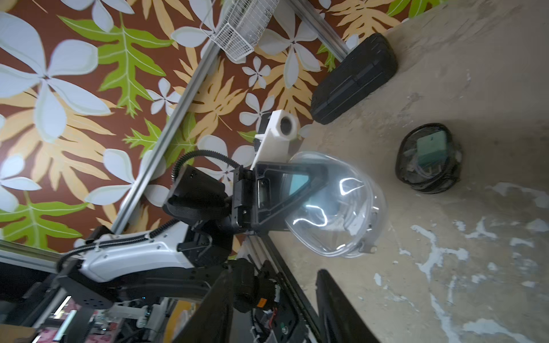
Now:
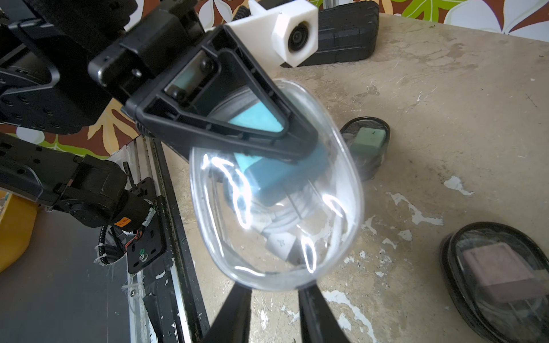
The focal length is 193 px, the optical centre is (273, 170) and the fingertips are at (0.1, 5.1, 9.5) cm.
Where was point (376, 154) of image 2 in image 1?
[446, 157]
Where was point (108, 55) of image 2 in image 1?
[234, 214]
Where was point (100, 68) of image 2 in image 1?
[236, 221]
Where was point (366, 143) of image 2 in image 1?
[430, 151]
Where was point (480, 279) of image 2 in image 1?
out of view
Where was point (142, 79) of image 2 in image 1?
[248, 212]
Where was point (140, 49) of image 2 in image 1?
[241, 202]
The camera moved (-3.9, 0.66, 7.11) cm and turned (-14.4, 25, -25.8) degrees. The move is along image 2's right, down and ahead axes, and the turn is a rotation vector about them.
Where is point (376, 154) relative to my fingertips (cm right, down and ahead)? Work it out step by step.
Match in image 1: (446, 157)
Lens distortion: small
Corrected for the turn = (446, 157) rotated by (14.4, -25, 25.8) degrees = (335, 161)
Parallax in x = 335 - 376 = -41 px
Pixels from centre = 335 - 273 = 62 px
Depth = (focal length * move right - pixels from centre * move ahead) / parallax = (193 * (-3.9) - 62 * 7.11) / (-41) = (-752.7 - 440.82) / (-41) = -1193.52 / (-41) = 29.1 cm
Right of the camera = (x - centre x) * depth / focal length = (376 - 273) * 29.1 / 193 = 15.5 cm
Down from the camera = (y - centre y) * depth / focal length = (154 - 170) * 29.1 / 193 = -2.4 cm
From the fingertips = (right, down, depth) - fingertips = (15.5, -2.4, 29.1) - (0.1, 5.1, 9.5) = (15.4, -7.5, 19.6) cm
Is that point where the fingertips would close? no
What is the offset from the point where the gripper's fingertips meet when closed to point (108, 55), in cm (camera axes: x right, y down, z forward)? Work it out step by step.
Match in image 1: (234, 214)
Lens distortion: small, but non-square pixels can throw off triangulation
Depth by eye ~ 8.9 cm
Right of the camera ~ -7.6 cm
Down from the camera ~ -5.0 cm
From the fingertips = (right, down, depth) - fingertips = (-7.6, -5.0, 8.9) - (0.1, 5.1, 9.5) = (-7.7, -10.1, -0.6) cm
Is that point where the fingertips would close? no
